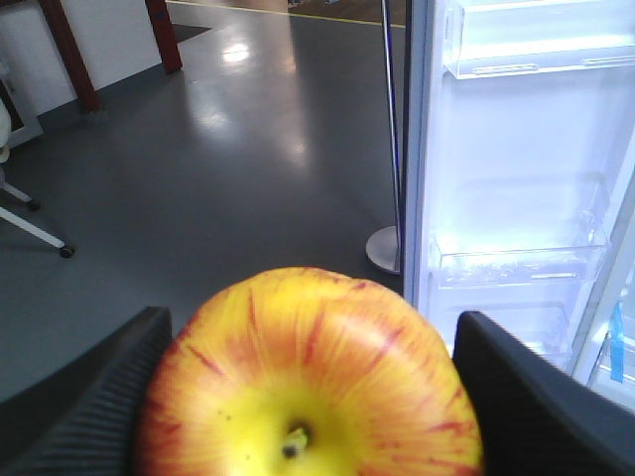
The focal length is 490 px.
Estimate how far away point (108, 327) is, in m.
1.763
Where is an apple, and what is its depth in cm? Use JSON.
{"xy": [309, 338], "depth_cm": 8.8}
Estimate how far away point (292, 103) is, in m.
3.174
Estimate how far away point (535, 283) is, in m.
0.847
